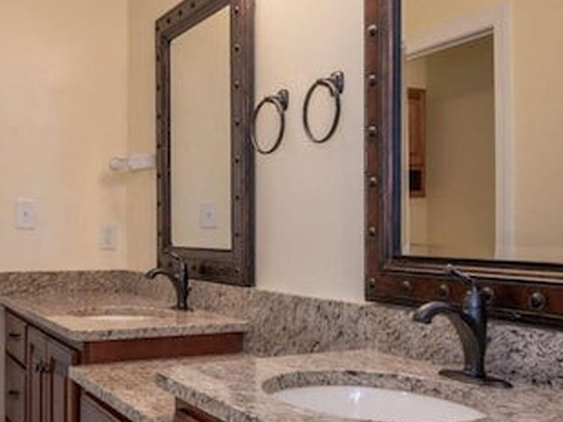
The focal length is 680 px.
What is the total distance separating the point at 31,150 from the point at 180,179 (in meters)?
0.74

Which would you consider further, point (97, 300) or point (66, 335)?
point (97, 300)

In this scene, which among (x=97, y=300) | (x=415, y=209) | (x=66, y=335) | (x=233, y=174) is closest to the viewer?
(x=415, y=209)

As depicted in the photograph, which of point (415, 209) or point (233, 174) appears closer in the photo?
point (415, 209)

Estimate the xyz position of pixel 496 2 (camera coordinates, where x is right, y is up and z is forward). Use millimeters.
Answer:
(391, 383, 1315)

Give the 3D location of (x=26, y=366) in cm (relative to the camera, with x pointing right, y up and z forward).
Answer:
(-86, -52, 221)

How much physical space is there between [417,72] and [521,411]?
0.75 metres

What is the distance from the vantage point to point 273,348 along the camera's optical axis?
183cm

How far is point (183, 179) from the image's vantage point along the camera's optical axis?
7.91 ft

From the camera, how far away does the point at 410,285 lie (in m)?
1.42

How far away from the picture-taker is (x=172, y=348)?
181cm

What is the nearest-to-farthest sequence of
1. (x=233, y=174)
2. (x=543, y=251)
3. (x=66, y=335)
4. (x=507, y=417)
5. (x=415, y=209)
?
(x=507, y=417)
(x=543, y=251)
(x=415, y=209)
(x=66, y=335)
(x=233, y=174)

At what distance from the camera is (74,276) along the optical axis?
9.11 feet

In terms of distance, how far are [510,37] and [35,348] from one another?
1.62 m

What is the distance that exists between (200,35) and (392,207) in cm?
116

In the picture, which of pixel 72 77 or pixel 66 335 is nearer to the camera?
pixel 66 335

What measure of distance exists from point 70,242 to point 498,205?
77.9 inches

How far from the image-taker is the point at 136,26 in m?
2.89

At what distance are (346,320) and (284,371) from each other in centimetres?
41

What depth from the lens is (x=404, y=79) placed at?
1477 millimetres

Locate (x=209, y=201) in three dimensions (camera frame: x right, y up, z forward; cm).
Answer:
(-24, 3, 224)

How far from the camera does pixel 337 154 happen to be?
65.7 inches

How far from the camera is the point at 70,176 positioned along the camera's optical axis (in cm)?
282
